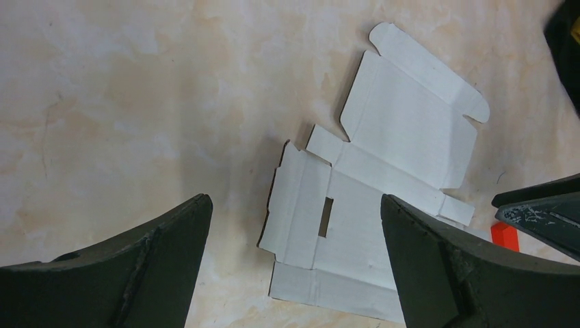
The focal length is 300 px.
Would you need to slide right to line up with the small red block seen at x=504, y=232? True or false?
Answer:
True.
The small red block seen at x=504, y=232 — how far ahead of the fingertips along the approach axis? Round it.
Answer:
6 cm.
